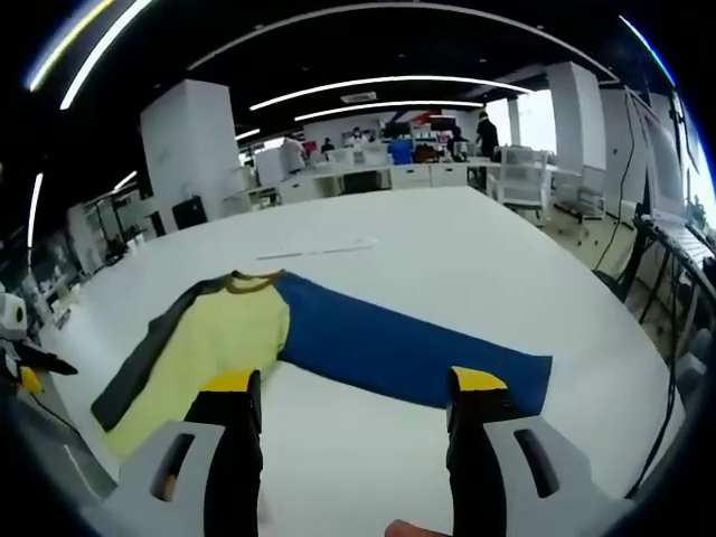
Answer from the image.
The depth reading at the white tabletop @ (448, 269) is thirty-nine centimetres.
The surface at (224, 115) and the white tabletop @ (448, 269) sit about three hundred seventy-two centimetres from each other.
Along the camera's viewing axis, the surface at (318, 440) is seventeen centimetres out.
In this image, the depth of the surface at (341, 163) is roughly two hundred twenty-four centimetres.
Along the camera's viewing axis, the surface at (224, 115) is two hundred fifty-four centimetres out.
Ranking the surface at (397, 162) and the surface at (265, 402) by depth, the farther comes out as the surface at (397, 162).
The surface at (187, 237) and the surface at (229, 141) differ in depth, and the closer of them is the surface at (187, 237).
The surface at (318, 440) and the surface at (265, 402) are eight centimetres apart.
